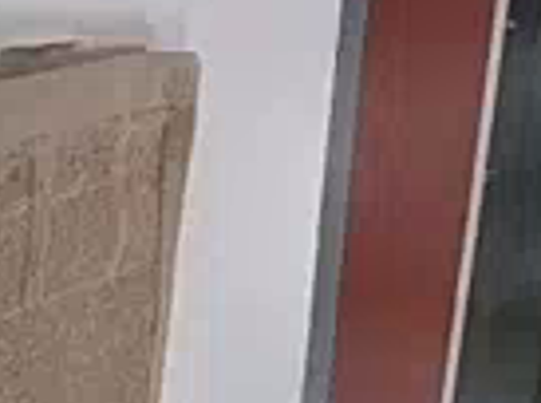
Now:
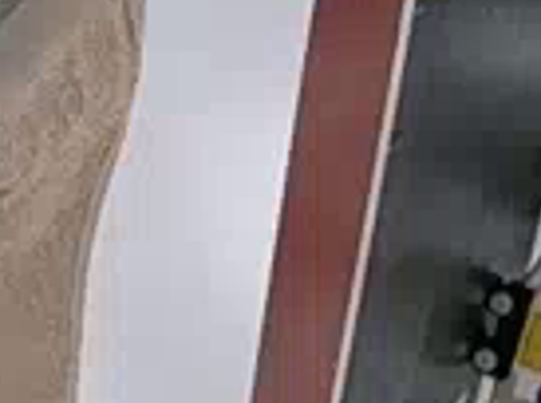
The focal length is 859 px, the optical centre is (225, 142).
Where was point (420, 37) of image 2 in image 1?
[513, 55]
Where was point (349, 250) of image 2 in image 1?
[447, 287]
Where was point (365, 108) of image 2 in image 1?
[457, 131]
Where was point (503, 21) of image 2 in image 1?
out of view
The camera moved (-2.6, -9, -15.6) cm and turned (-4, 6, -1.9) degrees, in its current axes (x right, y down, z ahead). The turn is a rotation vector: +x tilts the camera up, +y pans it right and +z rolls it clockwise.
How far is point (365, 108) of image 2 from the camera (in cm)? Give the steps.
In image 1: (457, 131)
Lens distortion: small
Corrected for the turn = (457, 131) rotated by (4, -6, 1.9) degrees = (365, 78)
Shift in y = 78 - 108 = -30 px
Pixels from centre = 78 - 142 = -64 px
Depth = (focal length · move down - pixels from centre · move ahead) / shift = (859 · (-9) - (-64) · (-15.6)) / (-30) = (-7731 - 998.4) / (-30) = -8729.4 / (-30) = 291.0 cm
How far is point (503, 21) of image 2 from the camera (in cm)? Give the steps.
In image 1: out of view, so can't triangulate
Estimated depth ≈ 411.7 cm
